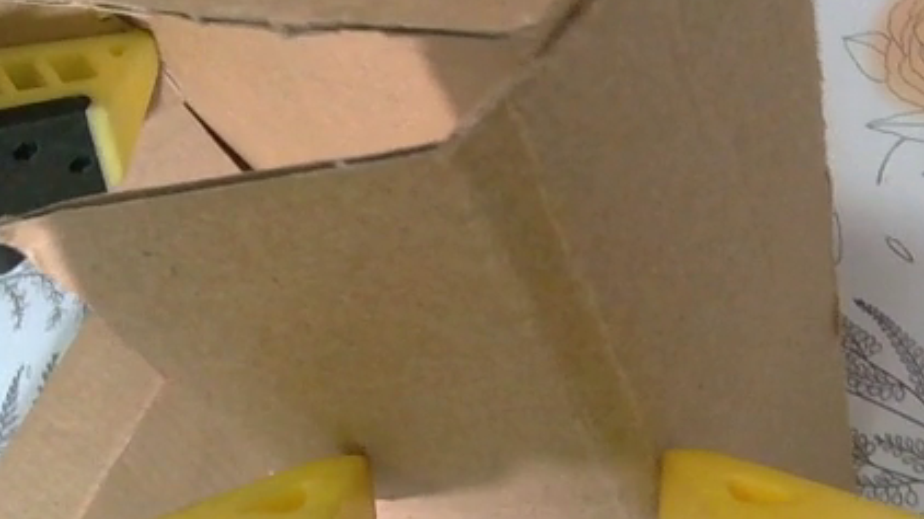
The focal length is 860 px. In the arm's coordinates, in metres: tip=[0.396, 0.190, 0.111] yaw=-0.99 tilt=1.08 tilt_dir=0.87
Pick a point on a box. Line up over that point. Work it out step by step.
Box: pixel (471, 211)
Where the gripper would land: (516, 493)
Error right in the image ≈ 0.020 m (measured in the arm's xy plane; from this camera angle, the point appears left of the landing spot)
Error up in the image ≈ 0.008 m
Image right, in the arm's axes = (cos(yaw), sin(yaw)) = (cos(-0.99), sin(-0.99)) = (0.549, -0.836)
Image up, in the arm's axes = (-sin(yaw), cos(yaw)) = (0.836, 0.549)
Move = error right × image right + error up × image up = 0.020 × (0.549, -0.836) + 0.008 × (0.836, 0.549) = (0.018, -0.012) m
Goal = tip + move = (0.396, 0.190) + (0.018, -0.012) = (0.414, 0.178) m
Length of the move = √(0.018² + (-0.012)²) = 0.022 m
Lined up to begin with (within 0.02 m)? 0.022 ≥ 0.02, so no
